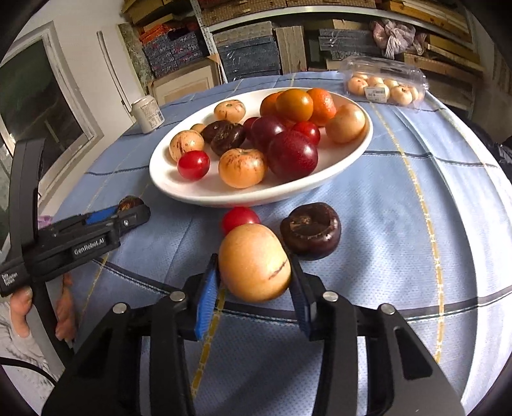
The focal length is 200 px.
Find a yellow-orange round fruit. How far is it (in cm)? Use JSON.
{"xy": [255, 270], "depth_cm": 9.4}
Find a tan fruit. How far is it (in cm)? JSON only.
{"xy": [356, 85], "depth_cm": 27.4}
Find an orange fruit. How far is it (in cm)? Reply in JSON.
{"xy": [324, 108], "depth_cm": 18.8}
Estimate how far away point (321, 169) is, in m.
0.163
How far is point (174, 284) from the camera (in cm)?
13.7
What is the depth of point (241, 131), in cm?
19.3
